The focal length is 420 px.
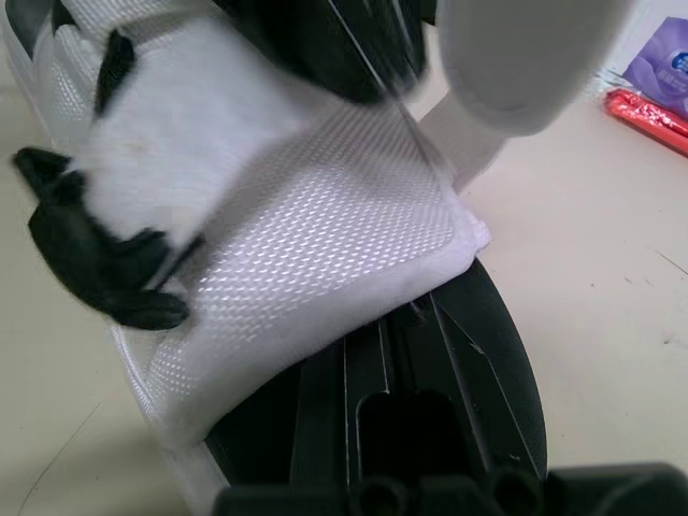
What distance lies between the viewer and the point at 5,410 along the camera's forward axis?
0.09 meters

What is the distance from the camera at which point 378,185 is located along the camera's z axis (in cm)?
8.0

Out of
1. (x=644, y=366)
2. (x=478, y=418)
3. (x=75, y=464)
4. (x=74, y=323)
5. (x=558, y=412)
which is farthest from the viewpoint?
(x=644, y=366)

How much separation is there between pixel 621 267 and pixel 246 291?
0.675 feet

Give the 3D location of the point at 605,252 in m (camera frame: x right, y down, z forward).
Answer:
(0.133, -0.004, 0.208)

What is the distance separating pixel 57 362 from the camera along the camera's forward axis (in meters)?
0.10

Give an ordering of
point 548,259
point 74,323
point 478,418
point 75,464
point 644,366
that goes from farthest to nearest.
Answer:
1. point 548,259
2. point 644,366
3. point 74,323
4. point 75,464
5. point 478,418

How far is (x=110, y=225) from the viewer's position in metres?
0.06

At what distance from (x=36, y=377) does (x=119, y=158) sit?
0.07 metres

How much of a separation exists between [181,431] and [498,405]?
56 millimetres

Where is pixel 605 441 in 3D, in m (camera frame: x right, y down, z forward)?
(0.082, 0.057, 0.127)

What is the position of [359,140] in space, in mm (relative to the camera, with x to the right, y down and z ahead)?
(3, -24, 82)

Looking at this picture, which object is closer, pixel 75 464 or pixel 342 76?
pixel 342 76

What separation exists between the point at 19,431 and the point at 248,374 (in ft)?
0.20

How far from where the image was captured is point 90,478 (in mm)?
86

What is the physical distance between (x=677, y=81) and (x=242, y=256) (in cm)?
49.9

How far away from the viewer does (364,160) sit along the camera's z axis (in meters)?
0.08

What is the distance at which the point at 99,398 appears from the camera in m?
0.10

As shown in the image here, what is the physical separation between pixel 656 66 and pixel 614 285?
0.36 meters

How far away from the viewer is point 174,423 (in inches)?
2.96

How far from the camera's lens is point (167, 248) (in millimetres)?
61

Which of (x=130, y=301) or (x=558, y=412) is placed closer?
(x=130, y=301)

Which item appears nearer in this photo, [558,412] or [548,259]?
[558,412]
